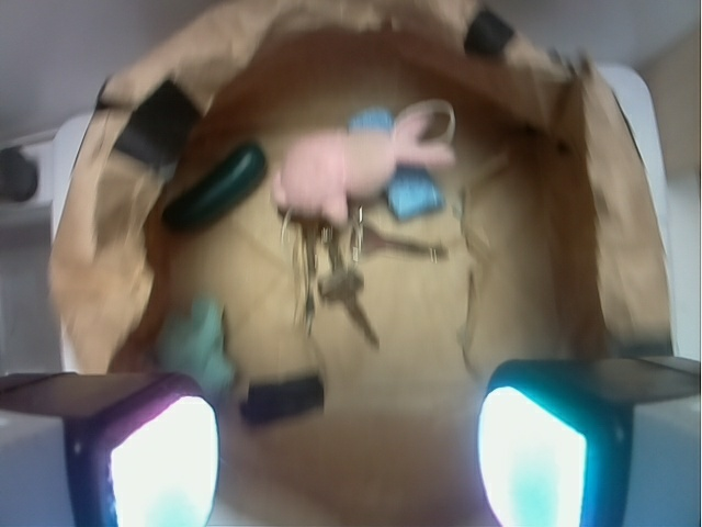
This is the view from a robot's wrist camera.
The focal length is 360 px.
Is point <615, 141> in front of point <449, 483>, as seen from the camera?
Yes.
Find which of point <453, 326> and point <535, 74> lies farther from the camera.
point <453, 326>
What's the depth to point <217, 347>? I need it in mm. Just the number.
214
depth from camera for point <374, 405>
I need it in mm. Just the number.
228
I'd like the distance from the camera to point <227, 349>. I need it in mm. Just the number.
231
Find the distance between point <217, 347> and point <535, 74>. I need it in mm. Just the number.
208
